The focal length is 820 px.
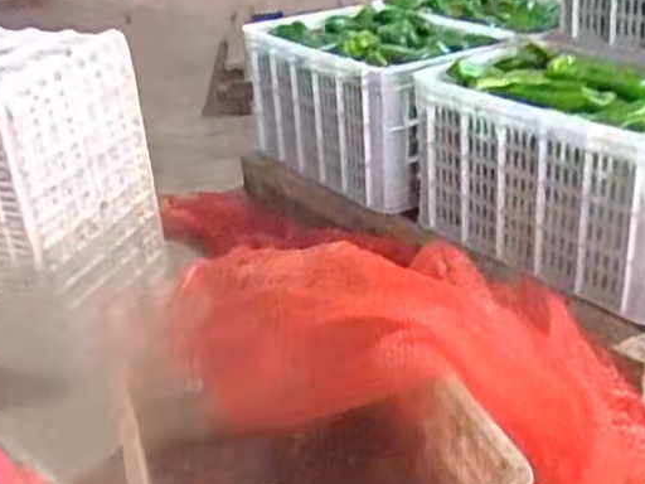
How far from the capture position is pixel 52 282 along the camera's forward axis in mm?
1270

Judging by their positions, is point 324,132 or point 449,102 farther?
point 324,132

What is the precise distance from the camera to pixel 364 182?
1.69 m

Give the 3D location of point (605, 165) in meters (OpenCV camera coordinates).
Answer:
(0.402, -0.108, 1.145)

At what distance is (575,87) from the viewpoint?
1.30 meters

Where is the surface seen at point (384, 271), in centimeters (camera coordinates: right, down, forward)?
(8.0, 3.8, 103.9)

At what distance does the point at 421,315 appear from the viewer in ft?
3.10

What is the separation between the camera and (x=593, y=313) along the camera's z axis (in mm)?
1191

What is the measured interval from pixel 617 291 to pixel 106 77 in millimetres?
868

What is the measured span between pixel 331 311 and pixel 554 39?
0.94 metres

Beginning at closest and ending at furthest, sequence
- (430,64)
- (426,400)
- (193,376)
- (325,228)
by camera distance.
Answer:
1. (426,400)
2. (193,376)
3. (430,64)
4. (325,228)

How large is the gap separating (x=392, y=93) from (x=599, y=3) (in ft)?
1.44

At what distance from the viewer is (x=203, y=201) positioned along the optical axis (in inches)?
71.25

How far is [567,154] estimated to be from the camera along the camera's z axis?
46.56 inches

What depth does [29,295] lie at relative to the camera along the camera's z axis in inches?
51.30

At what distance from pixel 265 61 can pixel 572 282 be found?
3.057 feet

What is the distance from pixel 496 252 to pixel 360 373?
534 mm

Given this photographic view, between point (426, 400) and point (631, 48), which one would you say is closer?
point (426, 400)

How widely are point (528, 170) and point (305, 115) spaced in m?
0.56

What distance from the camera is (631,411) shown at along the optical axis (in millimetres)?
1043

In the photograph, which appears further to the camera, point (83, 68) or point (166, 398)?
point (83, 68)

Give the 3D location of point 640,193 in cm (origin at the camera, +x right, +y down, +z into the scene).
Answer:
(44.1, -6.7, 111.6)

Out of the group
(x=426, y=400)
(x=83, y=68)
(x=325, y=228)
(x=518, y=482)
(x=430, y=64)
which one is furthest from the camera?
(x=325, y=228)
